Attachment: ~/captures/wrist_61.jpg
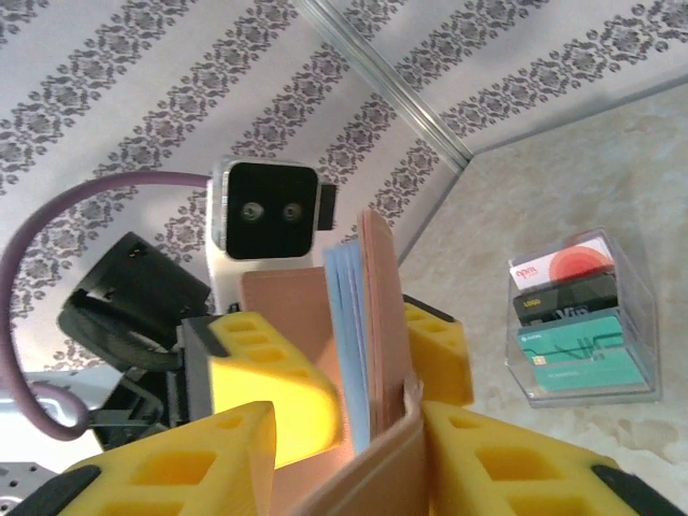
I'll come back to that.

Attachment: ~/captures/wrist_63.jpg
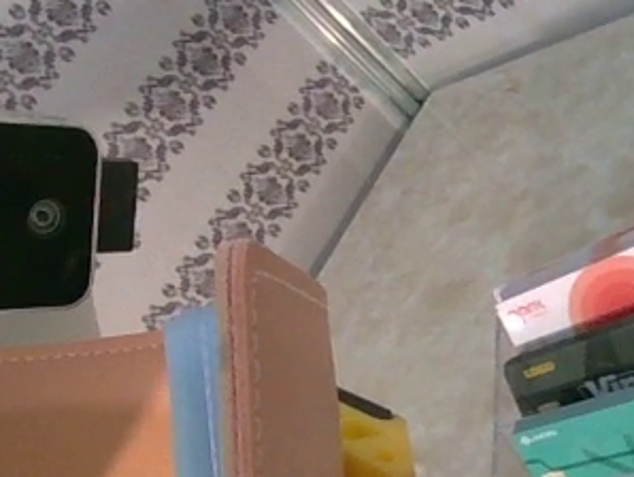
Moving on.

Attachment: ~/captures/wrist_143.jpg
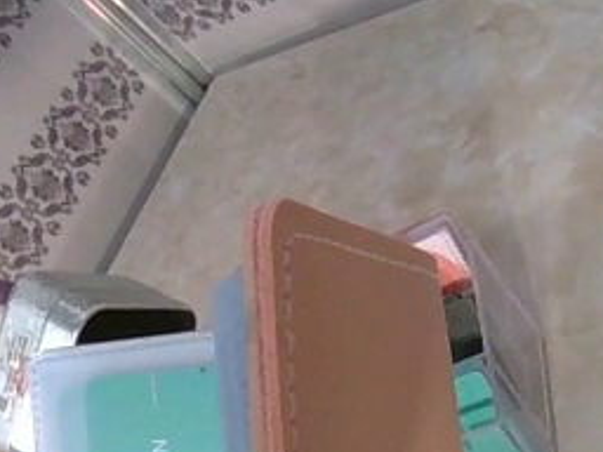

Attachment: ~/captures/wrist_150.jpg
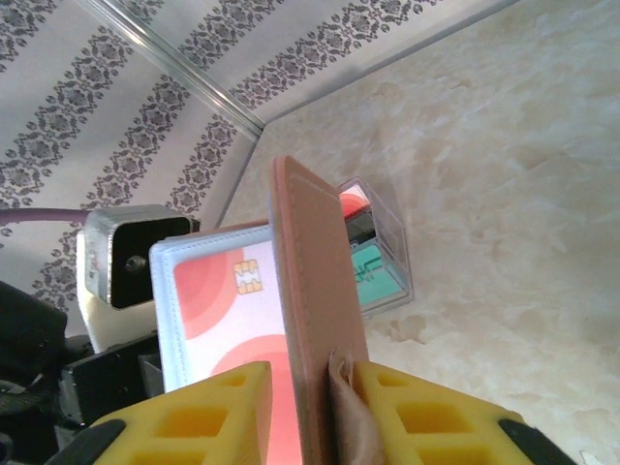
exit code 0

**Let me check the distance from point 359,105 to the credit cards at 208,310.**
22.0 in

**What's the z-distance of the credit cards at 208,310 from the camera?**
5.4 in

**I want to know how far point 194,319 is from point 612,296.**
10.8 in

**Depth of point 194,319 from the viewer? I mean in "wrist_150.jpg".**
5.4 in

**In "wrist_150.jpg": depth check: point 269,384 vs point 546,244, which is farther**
point 546,244

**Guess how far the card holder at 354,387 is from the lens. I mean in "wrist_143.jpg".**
4.2 in

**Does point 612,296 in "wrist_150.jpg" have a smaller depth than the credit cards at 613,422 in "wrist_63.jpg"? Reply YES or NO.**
YES

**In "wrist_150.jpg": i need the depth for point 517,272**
12.2 in

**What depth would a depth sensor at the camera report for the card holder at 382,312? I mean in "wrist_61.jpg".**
4.0 in

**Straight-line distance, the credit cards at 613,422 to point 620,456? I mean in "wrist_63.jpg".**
0.6 in

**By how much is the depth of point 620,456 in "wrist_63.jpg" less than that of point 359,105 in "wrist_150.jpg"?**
10.5 in

